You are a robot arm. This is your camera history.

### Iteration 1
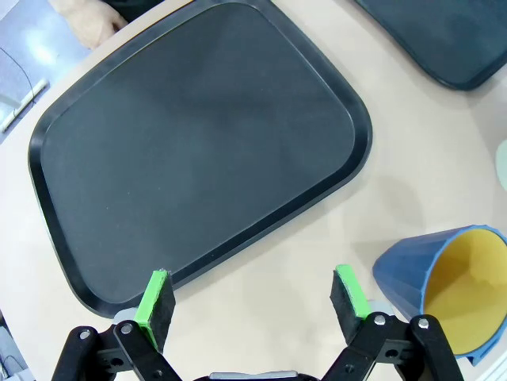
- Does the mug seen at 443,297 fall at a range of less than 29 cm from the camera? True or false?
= true
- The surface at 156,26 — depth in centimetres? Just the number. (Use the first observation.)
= 28.1

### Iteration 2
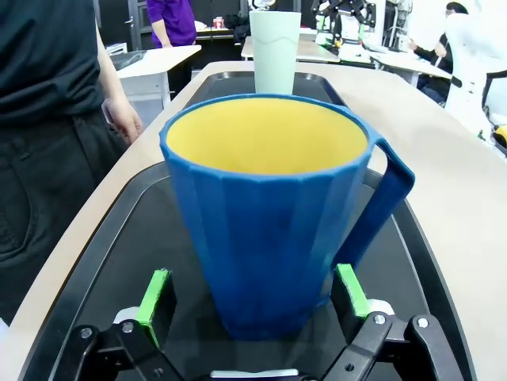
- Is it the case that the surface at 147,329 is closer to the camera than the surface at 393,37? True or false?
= true
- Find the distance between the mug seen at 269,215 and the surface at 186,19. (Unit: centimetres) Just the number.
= 226.0
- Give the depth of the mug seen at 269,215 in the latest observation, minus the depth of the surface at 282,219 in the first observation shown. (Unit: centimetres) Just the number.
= -15.4
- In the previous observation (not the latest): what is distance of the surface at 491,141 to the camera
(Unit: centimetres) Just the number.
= 23.8
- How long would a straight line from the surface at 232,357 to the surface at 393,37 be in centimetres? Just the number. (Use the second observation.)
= 525.4
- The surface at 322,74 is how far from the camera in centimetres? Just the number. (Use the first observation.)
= 25.9
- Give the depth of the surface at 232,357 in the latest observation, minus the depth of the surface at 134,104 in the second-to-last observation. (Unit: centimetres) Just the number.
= -13.6
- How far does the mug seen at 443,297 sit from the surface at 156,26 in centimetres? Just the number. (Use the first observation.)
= 39.2
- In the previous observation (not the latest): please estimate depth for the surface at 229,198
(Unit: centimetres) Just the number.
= 25.5
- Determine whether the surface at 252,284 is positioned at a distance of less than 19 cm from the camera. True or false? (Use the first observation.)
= false
